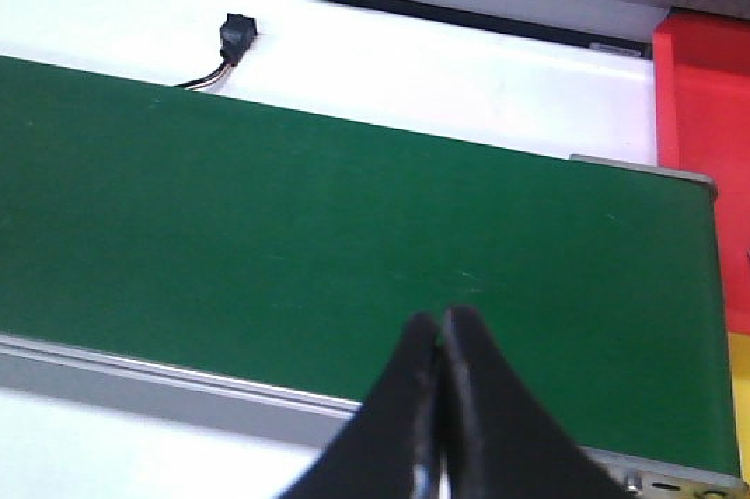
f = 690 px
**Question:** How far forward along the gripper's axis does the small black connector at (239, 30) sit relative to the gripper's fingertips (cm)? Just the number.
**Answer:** 39.8

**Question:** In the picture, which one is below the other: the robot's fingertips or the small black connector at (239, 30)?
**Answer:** The robot's fingertips

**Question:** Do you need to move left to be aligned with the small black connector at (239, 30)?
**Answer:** Yes

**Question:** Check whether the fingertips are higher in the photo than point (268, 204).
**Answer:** No

